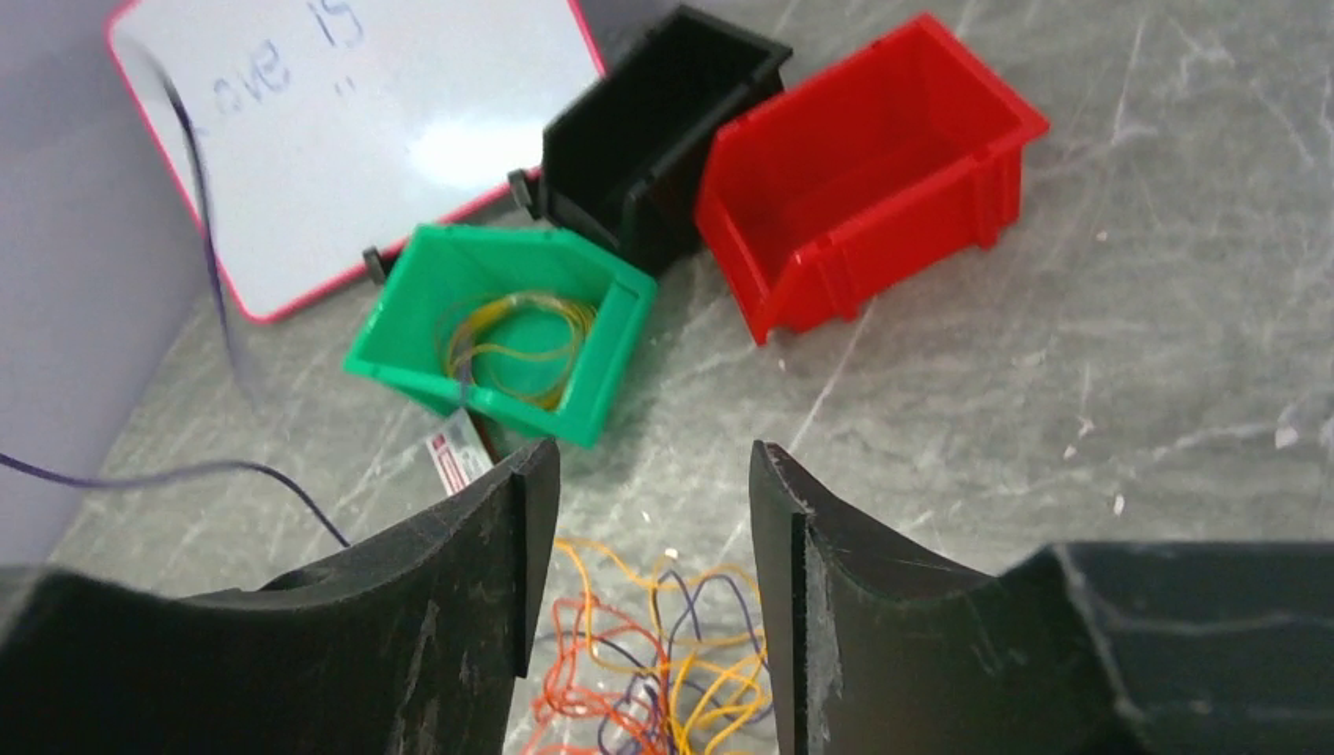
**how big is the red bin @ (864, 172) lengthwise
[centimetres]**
18.5cm.

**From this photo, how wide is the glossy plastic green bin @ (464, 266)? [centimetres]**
12.3cm.

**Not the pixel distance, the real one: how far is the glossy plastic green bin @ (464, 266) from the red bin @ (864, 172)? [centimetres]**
29.4cm.

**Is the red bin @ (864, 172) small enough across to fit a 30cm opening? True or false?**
True.

